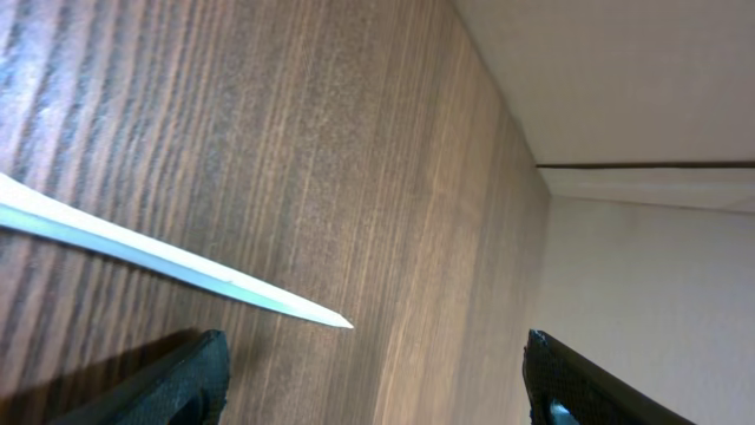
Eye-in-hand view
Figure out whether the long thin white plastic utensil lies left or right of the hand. left
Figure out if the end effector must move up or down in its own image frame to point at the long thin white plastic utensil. up
